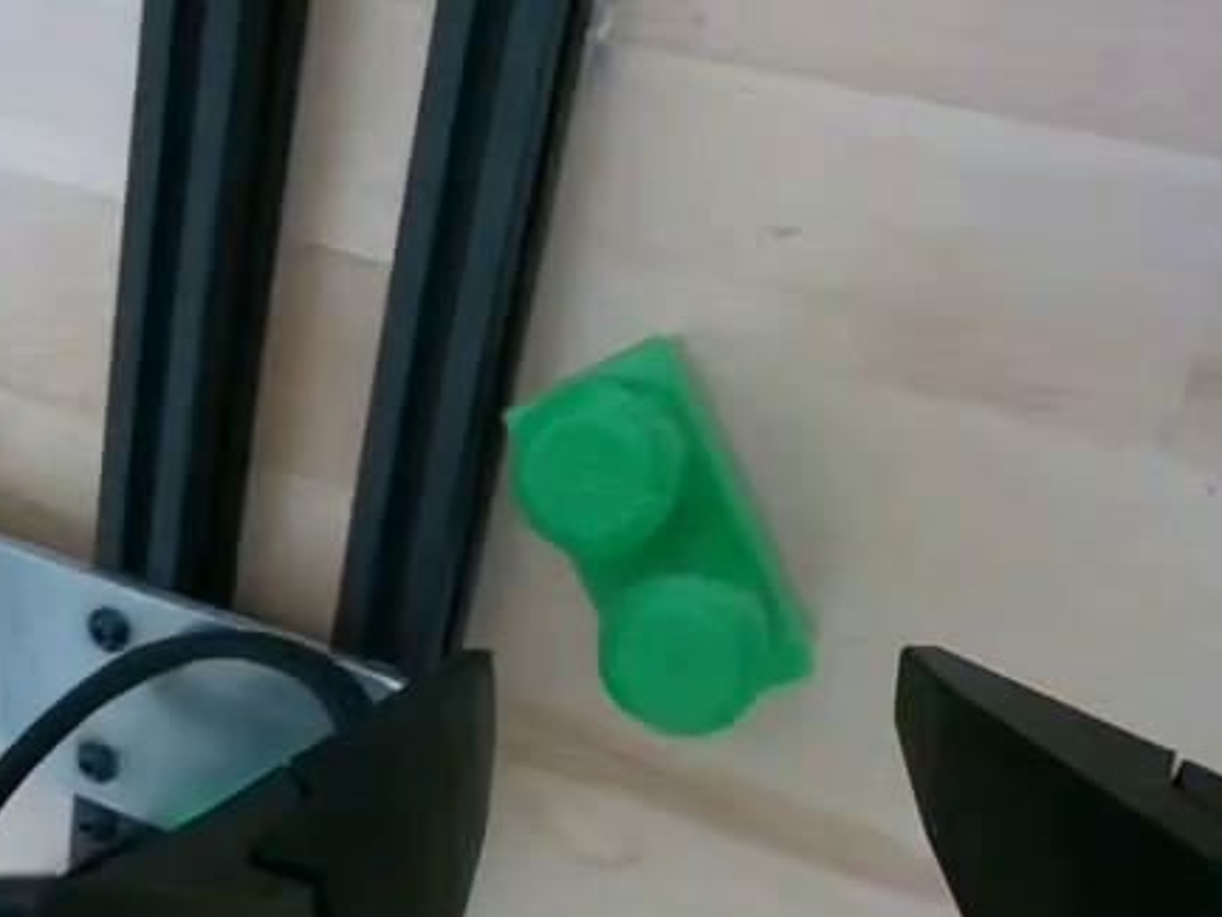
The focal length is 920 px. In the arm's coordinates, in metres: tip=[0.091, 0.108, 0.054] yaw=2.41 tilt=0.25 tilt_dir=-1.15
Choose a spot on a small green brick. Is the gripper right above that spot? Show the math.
Small green brick: at (656, 577)
Spot straight below the gripper: (723, 584)
Offset right in the image ≈ -0.011 m
Offset up in the image ≈ -0.001 m
Image right, in the arm's axes = (cos(yaw), sin(yaw)) = (cos(2.41), sin(2.41)) = (-0.744, 0.668)
Image up, in the arm's axes = (-sin(yaw), cos(yaw)) = (-0.668, -0.744)
Move = offset right × image right + offset up × image up = -0.011 × (-0.744, 0.668) + (-0.001) × (-0.668, -0.744) = (0.009, -0.007) m
New position = tip + move = (0.091, 0.108) + (0.009, -0.007) = (0.100, 0.101) m
Distance to move = √(0.009² + (-0.007)²) = 0.011 m
Lined up (within 0.02 m)? 0.011 < 0.02, so yes
